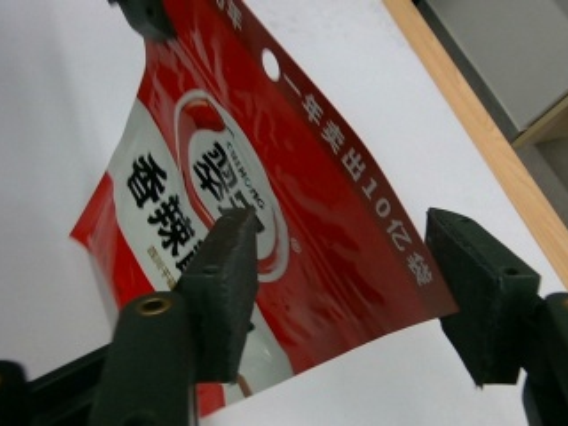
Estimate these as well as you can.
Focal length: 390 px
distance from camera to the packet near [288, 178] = 12.8 cm
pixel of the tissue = not in this picture
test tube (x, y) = not visible
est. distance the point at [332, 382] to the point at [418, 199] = 19.4 cm
